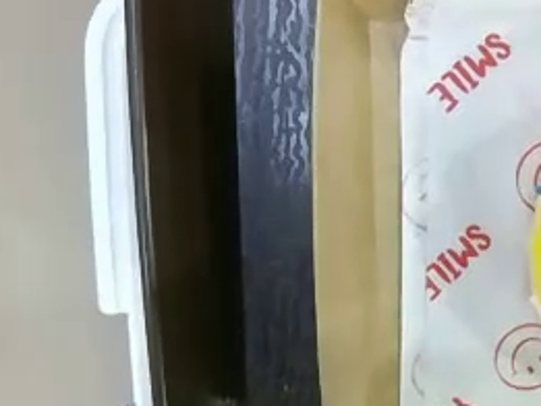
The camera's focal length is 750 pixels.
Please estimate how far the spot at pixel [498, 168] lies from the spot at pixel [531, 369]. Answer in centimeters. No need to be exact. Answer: Just about 6 cm.
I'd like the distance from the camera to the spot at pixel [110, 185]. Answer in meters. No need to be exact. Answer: Roughly 0.38 m.
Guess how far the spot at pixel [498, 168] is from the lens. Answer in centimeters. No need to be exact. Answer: Its depth is about 19 cm.
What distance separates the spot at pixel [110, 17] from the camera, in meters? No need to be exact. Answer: Close to 0.36 m.
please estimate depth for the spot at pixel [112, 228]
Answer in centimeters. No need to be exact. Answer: It's about 38 cm away.
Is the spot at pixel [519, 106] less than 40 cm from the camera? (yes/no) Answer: yes
